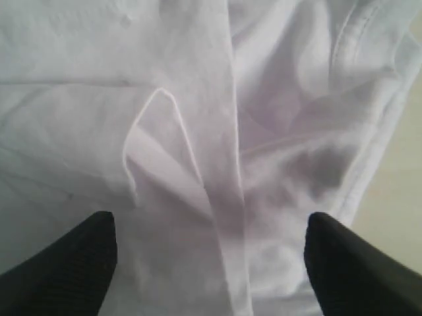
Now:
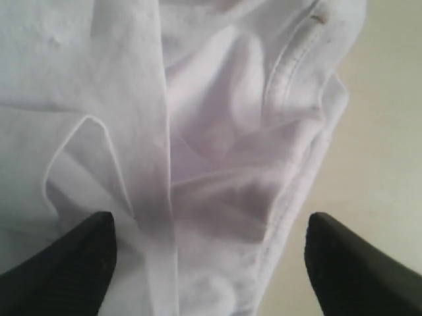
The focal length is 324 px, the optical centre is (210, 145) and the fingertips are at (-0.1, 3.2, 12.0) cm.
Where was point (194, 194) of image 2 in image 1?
[263, 161]
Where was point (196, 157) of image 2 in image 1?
[258, 128]
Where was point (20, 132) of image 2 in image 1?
[98, 107]
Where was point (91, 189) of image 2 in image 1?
[164, 161]
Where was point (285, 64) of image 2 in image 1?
[353, 24]
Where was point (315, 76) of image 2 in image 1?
[387, 35]
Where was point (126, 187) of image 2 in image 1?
[195, 157]
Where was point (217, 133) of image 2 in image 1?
[282, 102]
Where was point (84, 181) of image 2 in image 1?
[157, 153]
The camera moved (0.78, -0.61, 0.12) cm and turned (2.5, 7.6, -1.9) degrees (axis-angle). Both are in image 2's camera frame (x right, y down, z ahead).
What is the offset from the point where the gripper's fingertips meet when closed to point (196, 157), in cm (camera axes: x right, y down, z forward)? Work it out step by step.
Match in image 1: (258, 128)
Lens distortion: small
Without the rotation = (258, 128) rotated by (-2.5, -7.6, 1.9) degrees = (215, 143)
Shift in x = 215 - 196 = 19 px
Pixels from centre = 215 - 210 = 5 px
Depth = (focal length * move right - pixels from centre * move ahead) / shift = (324 * 0.78 - 5 * 0.12) / 19 = (252.72 - 0.6) / 19 = 252.12 / 19 = 13.3 cm
Right of the camera = (x - centre x) * depth / focal length = (196 - 210) * 13.3 / 324 = -0.6 cm
Down from the camera = (y - centre y) * depth / focal length = (157 - 145) * 13.3 / 324 = 0.5 cm
From the fingertips = (right, down, depth) - fingertips = (-0.6, 0.5, 13.3) - (-0.1, 3.2, 12.0) = (-0.5, -2.7, 1.3) cm
Would closing now pinch that exact spot? no
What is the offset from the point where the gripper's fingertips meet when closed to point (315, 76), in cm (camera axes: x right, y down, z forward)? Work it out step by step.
Match in image 1: (387, 35)
Lens distortion: small, but the parallax is too slight for a reliable depth
Depth ≈ 14.4 cm
Right of the camera = (x - centre x) * depth / focal length = (315 - 210) * 14.4 / 324 = 4.7 cm
Down from the camera = (y - centre y) * depth / focal length = (76 - 145) * 14.4 / 324 = -3.1 cm
From the fingertips = (right, down, depth) - fingertips = (4.7, -3.1, 14.4) - (-0.1, 3.2, 12.0) = (4.8, -6.3, 2.4) cm
Would closing now pinch that exact spot? no
